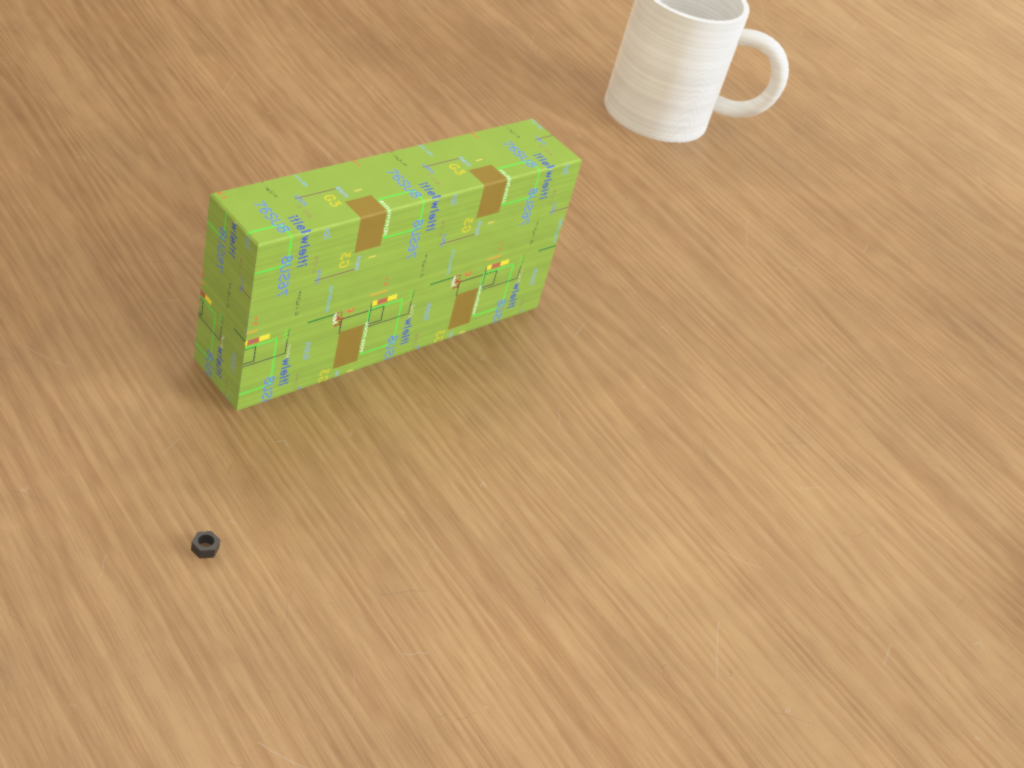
the depth at the mug at (685,67)?
Answer:
About 81.5 centimetres
camera to the box at (377,257) distance pls
Answer:
About 58.3 centimetres
Estimate depth: the surface at (218,688).
Answer:
About 48.6 centimetres
